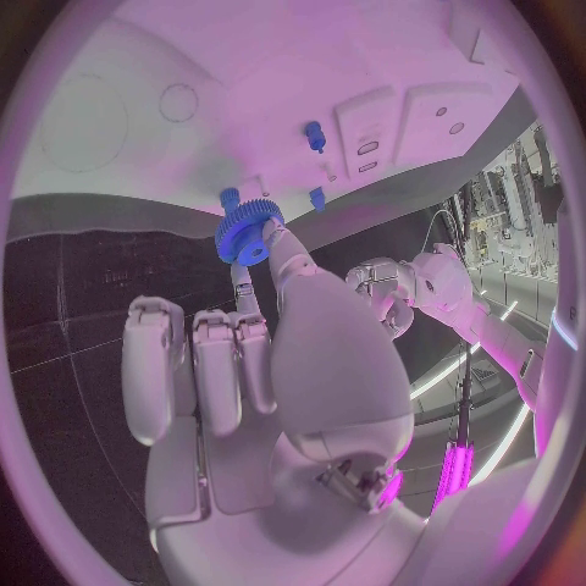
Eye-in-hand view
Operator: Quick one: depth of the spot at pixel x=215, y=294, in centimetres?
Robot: 80.8 cm
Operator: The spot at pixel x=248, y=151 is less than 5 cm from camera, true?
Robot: no
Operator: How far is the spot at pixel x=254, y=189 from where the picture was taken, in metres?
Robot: 0.180 m
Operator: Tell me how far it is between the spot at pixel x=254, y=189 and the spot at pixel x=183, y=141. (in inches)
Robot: 4.0 in
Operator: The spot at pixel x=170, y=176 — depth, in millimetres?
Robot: 108 mm
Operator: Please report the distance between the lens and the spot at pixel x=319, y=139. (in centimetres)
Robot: 11.1 cm
